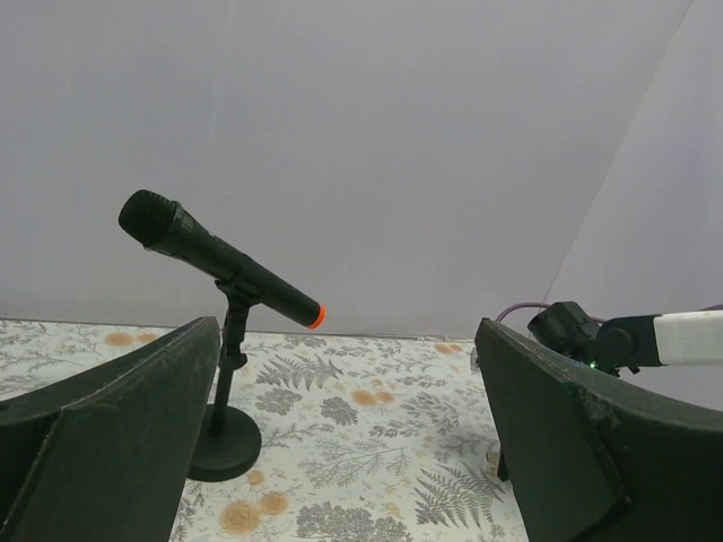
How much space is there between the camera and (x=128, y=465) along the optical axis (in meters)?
0.090

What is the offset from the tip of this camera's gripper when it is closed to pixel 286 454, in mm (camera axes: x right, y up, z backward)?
(-82, -207, -403)

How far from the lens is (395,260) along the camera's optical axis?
2.875 feet

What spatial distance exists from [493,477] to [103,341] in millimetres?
598

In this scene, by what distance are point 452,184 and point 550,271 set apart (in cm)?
37.8

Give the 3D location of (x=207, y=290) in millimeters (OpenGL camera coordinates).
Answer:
(-252, -27, -768)

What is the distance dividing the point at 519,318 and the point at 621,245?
279 millimetres

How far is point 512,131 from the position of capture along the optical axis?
837 millimetres

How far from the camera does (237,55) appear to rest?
629 mm

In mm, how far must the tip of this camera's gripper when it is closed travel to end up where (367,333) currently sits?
789

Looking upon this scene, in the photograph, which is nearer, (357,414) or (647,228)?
(357,414)

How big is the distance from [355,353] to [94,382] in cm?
74.5

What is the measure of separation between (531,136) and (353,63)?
39.0 centimetres

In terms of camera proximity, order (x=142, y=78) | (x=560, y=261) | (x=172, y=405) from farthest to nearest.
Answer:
(x=560, y=261)
(x=142, y=78)
(x=172, y=405)

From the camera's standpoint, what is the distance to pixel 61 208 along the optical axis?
635 millimetres

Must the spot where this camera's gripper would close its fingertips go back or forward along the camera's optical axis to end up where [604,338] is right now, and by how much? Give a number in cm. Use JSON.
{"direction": "forward", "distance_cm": 36.4}

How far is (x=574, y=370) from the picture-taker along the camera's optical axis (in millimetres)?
96

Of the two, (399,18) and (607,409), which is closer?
(607,409)

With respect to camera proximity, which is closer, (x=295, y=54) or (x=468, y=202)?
(x=295, y=54)

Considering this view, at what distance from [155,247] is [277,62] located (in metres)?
0.403

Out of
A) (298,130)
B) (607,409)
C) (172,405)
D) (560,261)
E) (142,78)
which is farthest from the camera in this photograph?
(560,261)

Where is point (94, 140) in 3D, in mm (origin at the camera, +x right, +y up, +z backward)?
(-361, 188, -613)

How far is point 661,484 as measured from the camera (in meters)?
0.062

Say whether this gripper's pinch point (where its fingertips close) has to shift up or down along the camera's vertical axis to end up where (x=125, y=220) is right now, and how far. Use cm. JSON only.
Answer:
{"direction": "up", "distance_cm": 6.3}

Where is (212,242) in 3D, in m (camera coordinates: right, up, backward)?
(-0.129, 0.030, -0.410)

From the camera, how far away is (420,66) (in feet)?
2.378

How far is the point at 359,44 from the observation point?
679 millimetres
